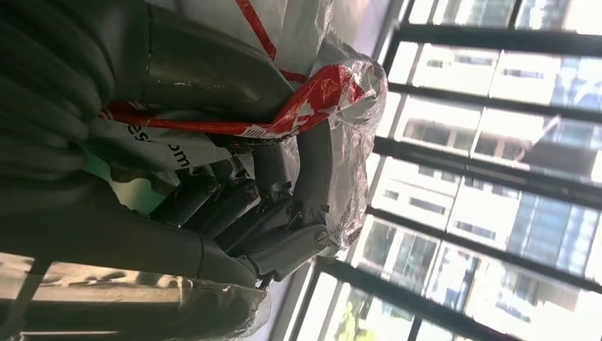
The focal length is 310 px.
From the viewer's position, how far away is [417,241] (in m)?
2.64

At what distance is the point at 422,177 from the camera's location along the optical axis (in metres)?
2.76

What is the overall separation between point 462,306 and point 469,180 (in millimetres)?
1027

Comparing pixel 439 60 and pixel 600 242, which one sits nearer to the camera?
pixel 600 242

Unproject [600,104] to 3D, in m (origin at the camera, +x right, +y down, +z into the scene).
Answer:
(2.300, -0.534, 2.319)

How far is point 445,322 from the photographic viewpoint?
2.37m

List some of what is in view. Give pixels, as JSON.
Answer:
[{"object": "plastic wrap", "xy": [334, 92]}]

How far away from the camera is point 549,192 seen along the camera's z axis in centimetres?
233.9

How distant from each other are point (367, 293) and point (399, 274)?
1.083 ft

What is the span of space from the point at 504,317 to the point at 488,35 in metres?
2.37

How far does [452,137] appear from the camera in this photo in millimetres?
2738

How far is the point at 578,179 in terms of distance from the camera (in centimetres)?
227.8

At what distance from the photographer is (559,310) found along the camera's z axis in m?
2.14

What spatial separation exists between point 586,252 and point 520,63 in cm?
159.5

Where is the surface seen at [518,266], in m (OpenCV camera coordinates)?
(1.663, 0.696, 2.302)

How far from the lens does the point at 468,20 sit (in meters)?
2.86
